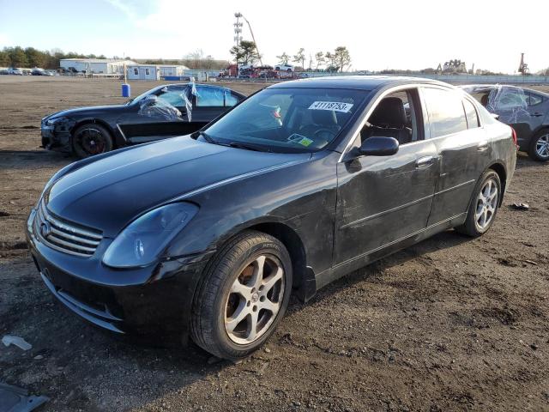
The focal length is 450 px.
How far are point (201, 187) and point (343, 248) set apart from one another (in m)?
1.16

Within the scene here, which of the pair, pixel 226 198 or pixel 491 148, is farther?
pixel 491 148

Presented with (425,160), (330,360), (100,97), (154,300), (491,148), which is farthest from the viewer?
(100,97)

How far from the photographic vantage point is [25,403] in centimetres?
230

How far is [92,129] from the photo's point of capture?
8461mm

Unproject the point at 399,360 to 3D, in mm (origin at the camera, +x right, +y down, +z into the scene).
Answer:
(785, 974, 2803)

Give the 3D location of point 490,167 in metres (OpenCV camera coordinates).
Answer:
(2.33, -0.41, 4.81)

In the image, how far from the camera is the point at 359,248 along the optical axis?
3344 millimetres

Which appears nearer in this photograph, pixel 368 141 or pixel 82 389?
pixel 82 389

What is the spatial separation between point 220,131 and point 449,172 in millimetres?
2122

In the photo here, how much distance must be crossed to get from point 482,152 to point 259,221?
9.77 ft

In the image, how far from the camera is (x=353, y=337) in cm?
304

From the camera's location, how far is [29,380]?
98.7 inches

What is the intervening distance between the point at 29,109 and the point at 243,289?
19426 millimetres

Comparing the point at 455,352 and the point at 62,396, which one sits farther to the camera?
the point at 455,352

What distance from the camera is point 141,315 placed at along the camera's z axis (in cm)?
233

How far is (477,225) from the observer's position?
486 cm

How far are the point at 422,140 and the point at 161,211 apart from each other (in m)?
2.45

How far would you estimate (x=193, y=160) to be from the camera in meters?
3.19

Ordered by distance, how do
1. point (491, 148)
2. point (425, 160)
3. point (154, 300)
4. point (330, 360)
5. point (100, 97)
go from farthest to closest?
point (100, 97) > point (491, 148) > point (425, 160) > point (330, 360) > point (154, 300)

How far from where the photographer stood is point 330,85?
12.9 feet

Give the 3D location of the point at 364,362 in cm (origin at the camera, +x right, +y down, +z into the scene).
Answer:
(56, 98, 278)

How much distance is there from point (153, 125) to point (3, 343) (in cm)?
638
